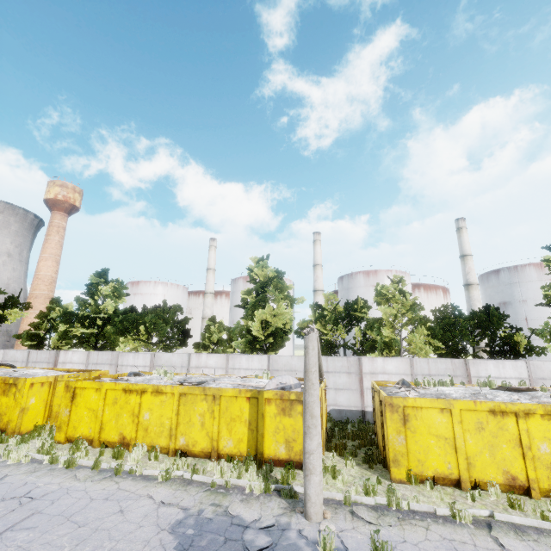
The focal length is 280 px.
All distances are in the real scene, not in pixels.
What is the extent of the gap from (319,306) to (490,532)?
1495 centimetres

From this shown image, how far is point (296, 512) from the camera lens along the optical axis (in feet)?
24.1

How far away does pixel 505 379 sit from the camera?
1502 cm

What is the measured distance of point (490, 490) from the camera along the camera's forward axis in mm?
8312

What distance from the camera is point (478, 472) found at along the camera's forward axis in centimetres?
865

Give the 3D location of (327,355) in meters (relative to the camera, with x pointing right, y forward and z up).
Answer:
(4.04, 21.34, -6.17)

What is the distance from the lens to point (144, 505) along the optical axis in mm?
7570

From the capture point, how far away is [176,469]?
953 cm

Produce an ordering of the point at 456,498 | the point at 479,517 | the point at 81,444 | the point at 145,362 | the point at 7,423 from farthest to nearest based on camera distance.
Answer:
the point at 145,362 → the point at 7,423 → the point at 81,444 → the point at 456,498 → the point at 479,517

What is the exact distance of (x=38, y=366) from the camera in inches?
872

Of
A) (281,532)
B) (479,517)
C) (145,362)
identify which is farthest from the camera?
(145,362)

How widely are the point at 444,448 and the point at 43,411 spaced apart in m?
18.2

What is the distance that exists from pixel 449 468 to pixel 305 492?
5102 mm

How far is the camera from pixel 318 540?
6008mm

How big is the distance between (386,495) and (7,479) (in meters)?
11.9

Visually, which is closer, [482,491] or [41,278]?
[482,491]

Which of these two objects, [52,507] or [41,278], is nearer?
[52,507]

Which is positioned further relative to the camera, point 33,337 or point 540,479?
point 33,337

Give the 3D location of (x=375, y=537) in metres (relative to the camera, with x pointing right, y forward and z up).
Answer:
(2.34, 6.43, -6.12)

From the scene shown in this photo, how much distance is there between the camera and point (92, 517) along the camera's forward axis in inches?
276

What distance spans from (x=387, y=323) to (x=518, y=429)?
10.3m

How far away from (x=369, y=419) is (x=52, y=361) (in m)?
24.0

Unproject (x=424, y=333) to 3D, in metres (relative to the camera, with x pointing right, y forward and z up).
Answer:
(9.91, 18.39, -3.88)
